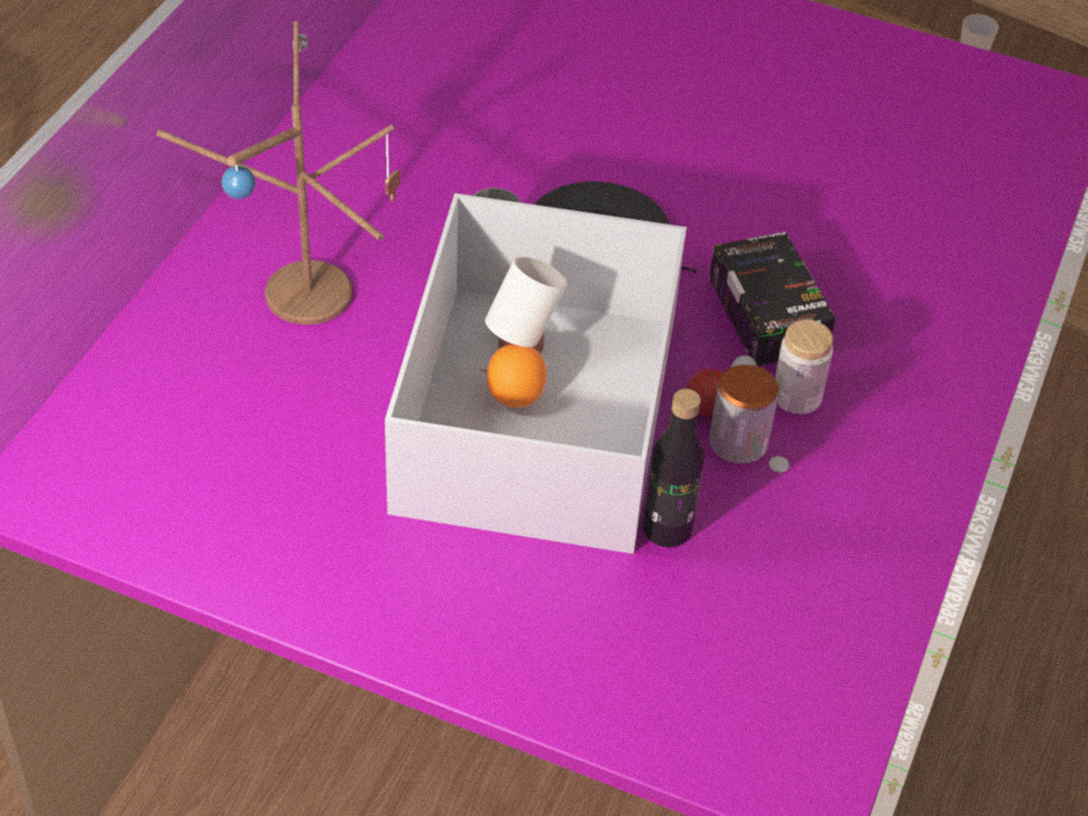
Question: How far back from the lens is the mug seen at (526,301)? [metres]
Answer: 2.31

Question: From this vantage point, how far off is the box seen at (766,292)? [metres]
Answer: 2.45

Question: How far does the can seen at (743,413) sit from the box seen at (766,292)? [metres]
Answer: 0.25

Question: Is distance camera to the can seen at (743,413) smaller than 3 m?
Answer: yep

Question: If I'm looking through this camera, how far away is the ball seen at (238,182)? [metres]
Answer: 2.20

Question: Distance of the surface at (75,413) from the lens? [metres]
Answer: 2.34

Question: Does the surface at (385,637) lie beyond 0.9 m of the camera?
Answer: yep

Question: Taking depth into account, what's the distance between the mug seen at (526,301) and the ball seen at (238,182)? [metres]
Answer: 0.38

